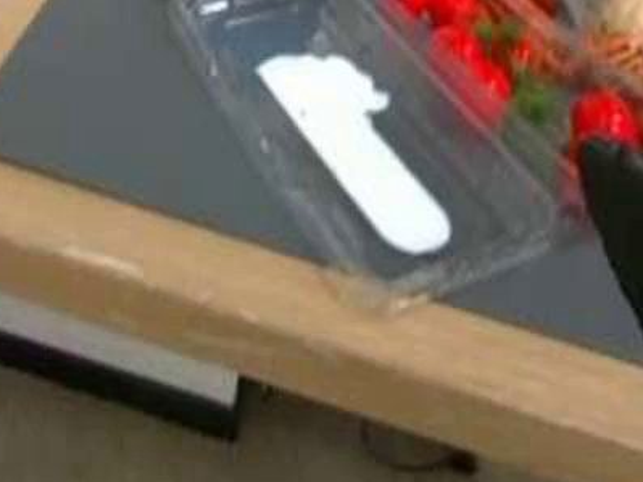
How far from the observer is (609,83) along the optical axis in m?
0.415

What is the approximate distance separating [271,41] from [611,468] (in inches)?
8.40

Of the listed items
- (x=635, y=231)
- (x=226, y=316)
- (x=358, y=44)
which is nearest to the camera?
(x=635, y=231)

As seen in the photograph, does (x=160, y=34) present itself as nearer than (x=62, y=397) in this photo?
Yes

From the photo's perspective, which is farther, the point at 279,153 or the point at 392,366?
the point at 279,153

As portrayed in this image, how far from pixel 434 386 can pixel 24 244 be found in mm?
145

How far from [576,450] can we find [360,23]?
0.640 ft

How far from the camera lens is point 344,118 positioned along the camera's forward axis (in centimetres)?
36.9

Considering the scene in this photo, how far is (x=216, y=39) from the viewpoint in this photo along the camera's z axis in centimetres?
39.1

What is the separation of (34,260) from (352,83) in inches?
7.07

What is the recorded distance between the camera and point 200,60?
1.213 ft

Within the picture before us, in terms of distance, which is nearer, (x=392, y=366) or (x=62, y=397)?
(x=392, y=366)

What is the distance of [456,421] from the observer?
0.926 feet

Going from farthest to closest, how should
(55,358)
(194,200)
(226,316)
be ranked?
(55,358), (194,200), (226,316)

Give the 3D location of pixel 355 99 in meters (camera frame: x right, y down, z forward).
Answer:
(0.016, -0.051, 0.381)

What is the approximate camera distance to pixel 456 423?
0.928 feet

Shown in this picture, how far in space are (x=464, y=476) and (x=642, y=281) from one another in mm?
1230

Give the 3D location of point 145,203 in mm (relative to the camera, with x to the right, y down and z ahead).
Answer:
(-67, -10, 294)

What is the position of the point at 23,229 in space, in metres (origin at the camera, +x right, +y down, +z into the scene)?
(-0.105, -0.002, 0.266)

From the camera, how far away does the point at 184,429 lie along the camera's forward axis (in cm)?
118.2

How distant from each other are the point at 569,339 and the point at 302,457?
0.943 metres

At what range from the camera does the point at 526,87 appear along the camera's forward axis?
1.319ft

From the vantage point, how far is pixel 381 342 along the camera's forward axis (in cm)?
28.2
